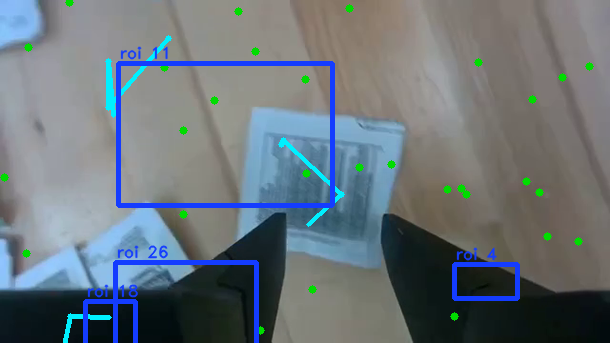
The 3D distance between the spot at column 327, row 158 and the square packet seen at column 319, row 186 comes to 1.1 cm.
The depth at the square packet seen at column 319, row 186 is 11.8 cm.
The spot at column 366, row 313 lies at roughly 11.8 cm from the camera.
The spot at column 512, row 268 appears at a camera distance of 10.9 cm.
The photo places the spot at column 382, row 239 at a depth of 10.5 cm.
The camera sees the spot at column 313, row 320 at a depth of 12.1 cm.
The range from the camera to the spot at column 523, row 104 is 10.6 cm.
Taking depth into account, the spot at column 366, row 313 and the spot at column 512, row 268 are 5.5 cm apart.
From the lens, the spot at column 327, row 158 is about 11.7 cm away.
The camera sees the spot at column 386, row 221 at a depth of 10.2 cm.
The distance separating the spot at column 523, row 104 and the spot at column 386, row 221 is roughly 6.3 cm.
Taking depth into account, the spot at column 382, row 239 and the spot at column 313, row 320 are 4.6 cm apart.
